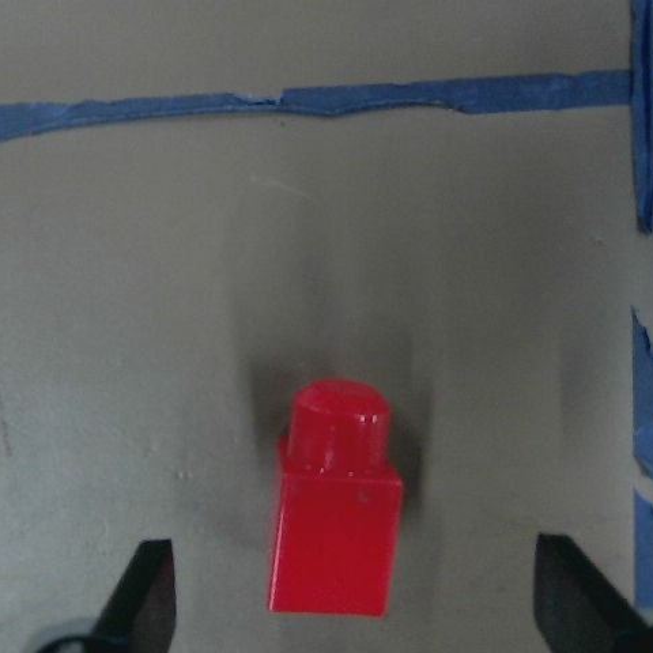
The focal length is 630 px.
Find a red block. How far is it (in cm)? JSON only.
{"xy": [339, 506], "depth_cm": 15.9}
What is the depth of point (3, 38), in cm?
16.6
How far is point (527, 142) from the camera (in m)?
0.18
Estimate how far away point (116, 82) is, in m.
0.17
